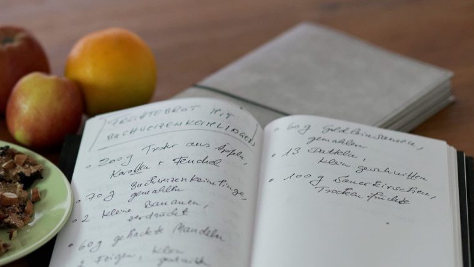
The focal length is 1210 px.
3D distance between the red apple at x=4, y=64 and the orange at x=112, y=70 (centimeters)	8.6
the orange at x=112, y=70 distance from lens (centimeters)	91.9
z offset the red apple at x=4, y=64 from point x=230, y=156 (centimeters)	12.7
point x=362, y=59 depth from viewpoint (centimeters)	101.2
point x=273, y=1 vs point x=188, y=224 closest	point x=188, y=224
